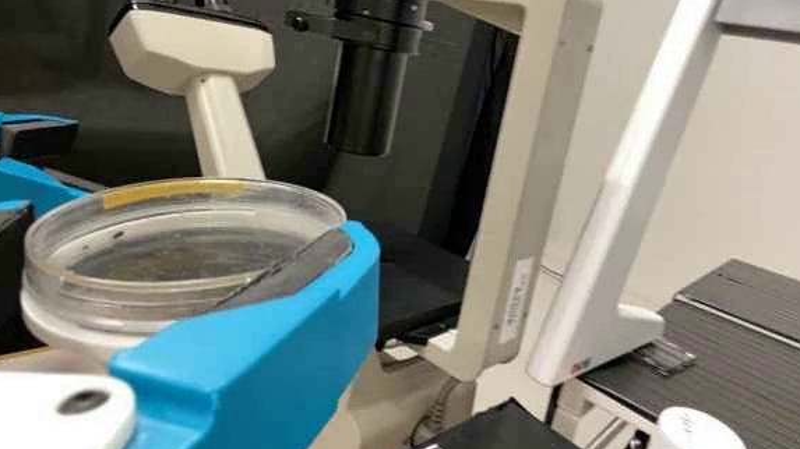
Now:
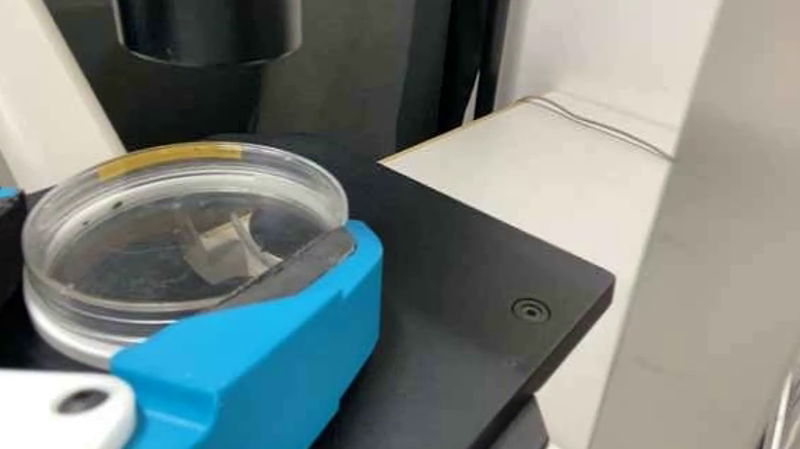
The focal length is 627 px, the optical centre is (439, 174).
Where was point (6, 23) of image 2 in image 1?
[236, 140]
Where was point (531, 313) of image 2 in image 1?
hidden
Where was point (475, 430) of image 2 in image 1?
[436, 305]
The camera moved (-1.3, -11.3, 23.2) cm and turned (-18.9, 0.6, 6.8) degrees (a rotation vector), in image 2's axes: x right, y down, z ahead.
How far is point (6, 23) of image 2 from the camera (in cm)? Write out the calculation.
Match in image 1: (236, 140)
Lens distortion: small
With the camera's turn undone = (236, 140) rotated by (18.9, -0.6, -6.8) degrees = (198, -52)
Shift in x = 198 - 6 = 192 px
Pixels from centre = 198 - 439 = -241 px
Depth = (focal length * move right - pixels from centre * move ahead) / shift = (627 * (-1.3) - (-241) * 23.2) / 192 = (-815.1 - (-5591.2)) / 192 = 4776.1 / 192 = 24.9 cm
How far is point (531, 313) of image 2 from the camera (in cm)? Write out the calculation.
Match in image 1: hidden, so can't triangulate
Depth ~ 19.8 cm
